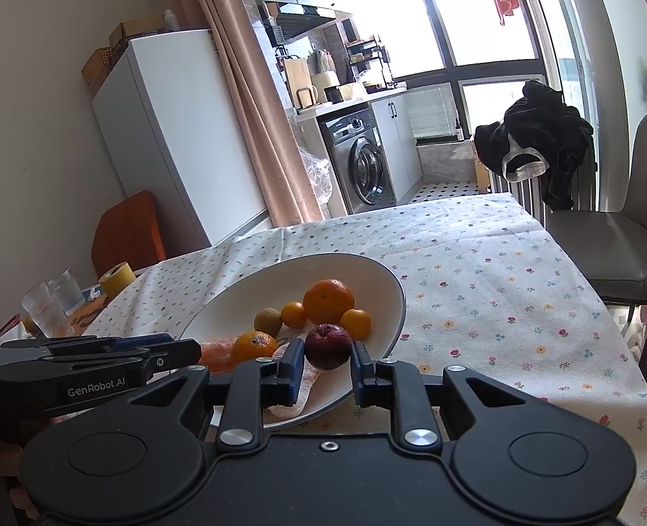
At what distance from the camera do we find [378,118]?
2000 millimetres

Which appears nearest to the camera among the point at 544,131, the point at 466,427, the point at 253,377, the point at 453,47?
the point at 466,427

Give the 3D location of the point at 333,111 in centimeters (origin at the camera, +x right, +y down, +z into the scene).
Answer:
(5.4, -83.0, 158.1)

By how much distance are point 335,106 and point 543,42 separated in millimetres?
1664

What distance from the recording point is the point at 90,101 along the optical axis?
1.023 metres

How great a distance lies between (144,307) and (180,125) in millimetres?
785

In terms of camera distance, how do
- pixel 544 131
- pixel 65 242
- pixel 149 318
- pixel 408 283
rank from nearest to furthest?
pixel 408 283
pixel 149 318
pixel 544 131
pixel 65 242

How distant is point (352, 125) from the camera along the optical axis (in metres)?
1.744

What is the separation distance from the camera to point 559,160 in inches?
29.57

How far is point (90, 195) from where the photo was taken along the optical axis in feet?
3.646

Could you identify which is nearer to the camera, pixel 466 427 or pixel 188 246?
pixel 466 427

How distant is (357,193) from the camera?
1.804m

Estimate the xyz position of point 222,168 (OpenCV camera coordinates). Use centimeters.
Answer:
(-38.0, -35.6, 111.1)

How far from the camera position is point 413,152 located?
8.144 feet

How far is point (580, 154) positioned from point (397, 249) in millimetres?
862

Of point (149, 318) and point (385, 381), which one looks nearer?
point (385, 381)

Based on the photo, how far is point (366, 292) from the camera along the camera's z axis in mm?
269

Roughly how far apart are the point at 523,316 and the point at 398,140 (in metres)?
2.323

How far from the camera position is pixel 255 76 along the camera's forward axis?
43.82 inches

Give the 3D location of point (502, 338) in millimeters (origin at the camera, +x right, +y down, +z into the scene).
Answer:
(131, 55, 200)

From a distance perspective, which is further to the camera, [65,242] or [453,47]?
[453,47]

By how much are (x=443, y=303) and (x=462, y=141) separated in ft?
8.452

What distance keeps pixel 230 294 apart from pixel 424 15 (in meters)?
2.780
